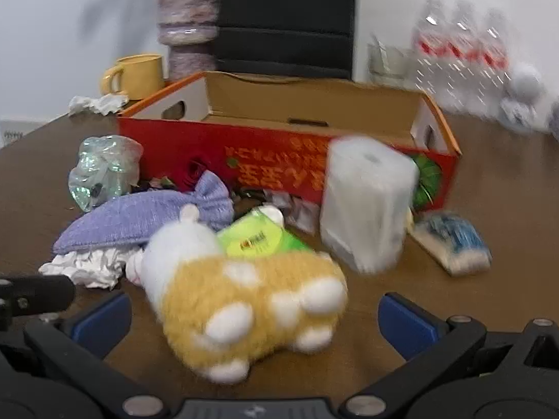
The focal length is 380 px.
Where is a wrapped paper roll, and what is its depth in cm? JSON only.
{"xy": [364, 204], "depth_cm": 25.4}
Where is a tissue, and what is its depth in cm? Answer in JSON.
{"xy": [86, 265], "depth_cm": 24.1}
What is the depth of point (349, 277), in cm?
27.0
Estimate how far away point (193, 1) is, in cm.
66.0
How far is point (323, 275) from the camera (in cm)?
19.4
